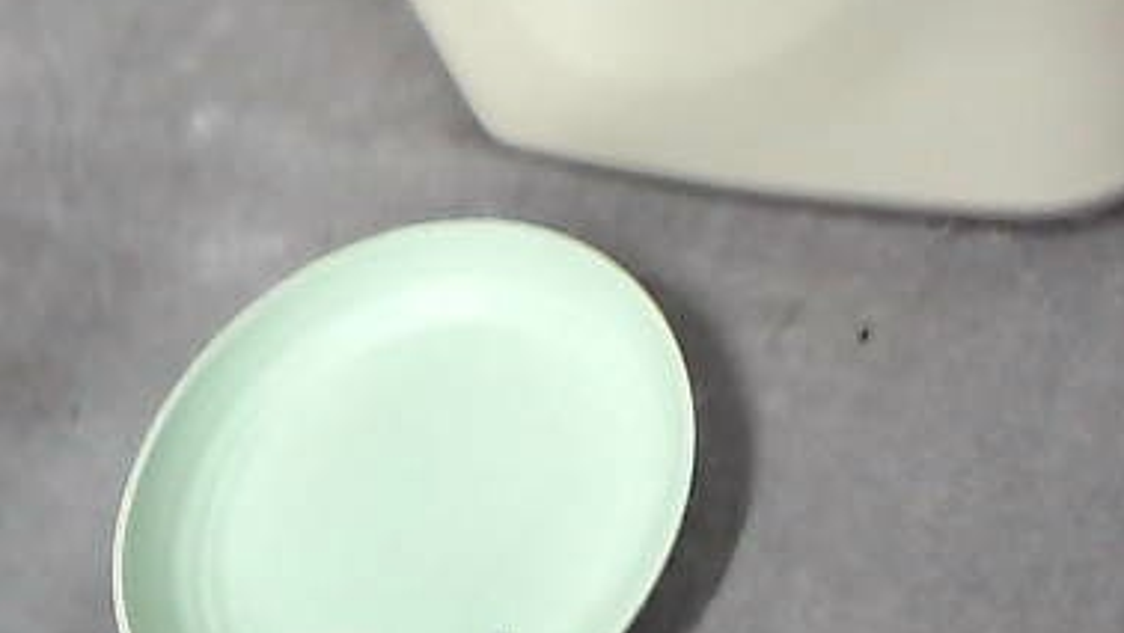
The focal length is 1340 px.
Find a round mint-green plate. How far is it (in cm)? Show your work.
Pixel: (423, 459)
Endpoints: (117, 619), (686, 369)
Span in pixels = √((686 − 117)² + (619 − 369)²) = 621 px
Actual span ≈ 19.7 cm
Depth = focal length × actual span / span in pixels = 1340 × 19.7 / 621 = 42.5 cm
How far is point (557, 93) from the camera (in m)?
0.435
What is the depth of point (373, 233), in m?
0.510
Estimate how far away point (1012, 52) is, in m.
0.336
